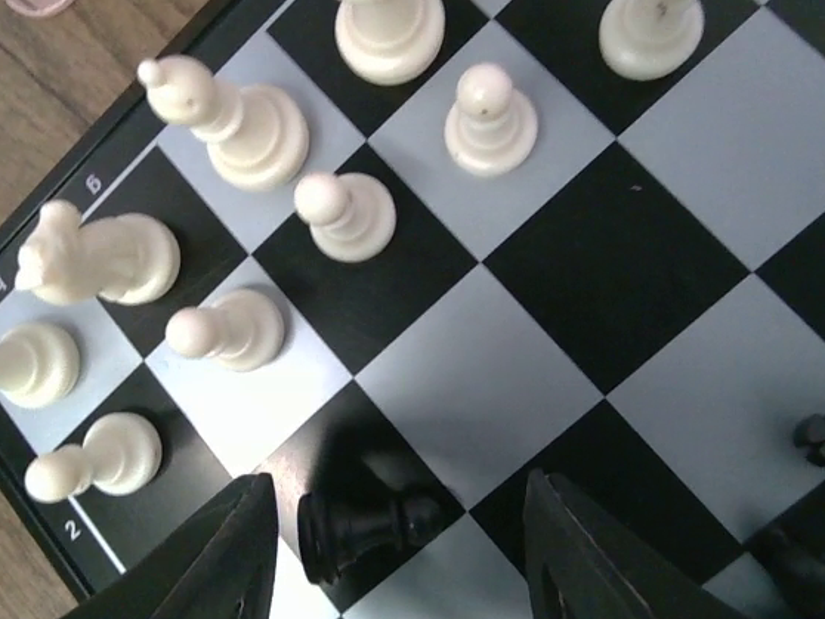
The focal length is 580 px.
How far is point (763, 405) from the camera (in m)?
0.093
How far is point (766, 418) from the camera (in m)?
0.093
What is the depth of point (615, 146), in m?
0.099
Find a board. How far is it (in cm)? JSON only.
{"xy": [621, 315], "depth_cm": 9.8}
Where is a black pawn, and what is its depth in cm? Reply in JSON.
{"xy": [336, 531], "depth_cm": 9.4}
